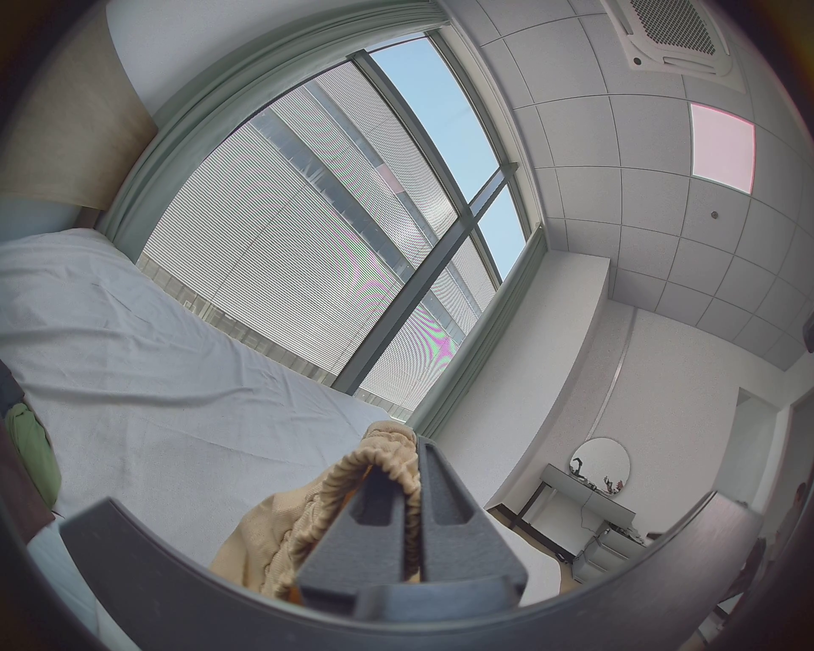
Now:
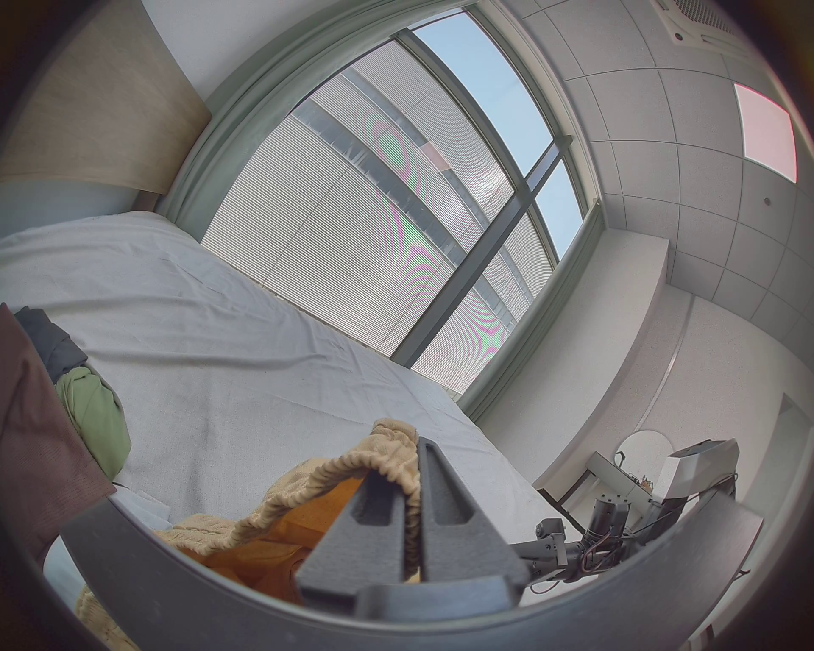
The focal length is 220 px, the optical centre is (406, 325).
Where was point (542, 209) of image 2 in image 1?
[484, 233]
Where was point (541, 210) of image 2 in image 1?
[483, 234]
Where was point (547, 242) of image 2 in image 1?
[489, 264]
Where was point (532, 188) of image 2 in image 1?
[475, 214]
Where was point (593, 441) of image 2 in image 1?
[545, 453]
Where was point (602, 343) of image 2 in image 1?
[545, 359]
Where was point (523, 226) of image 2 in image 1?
[467, 249]
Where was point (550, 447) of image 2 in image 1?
[502, 464]
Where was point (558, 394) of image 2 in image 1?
[506, 411]
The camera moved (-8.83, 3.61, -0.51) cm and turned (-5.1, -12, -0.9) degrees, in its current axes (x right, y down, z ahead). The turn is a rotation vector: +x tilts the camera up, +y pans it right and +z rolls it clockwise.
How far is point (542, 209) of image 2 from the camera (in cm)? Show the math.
In image 1: (484, 233)
Lens distortion: too large to triangulate
Depth ≈ 163.1 cm
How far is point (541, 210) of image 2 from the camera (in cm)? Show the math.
In image 1: (483, 234)
Lens distortion: too large to triangulate
Depth ≈ 163.2 cm
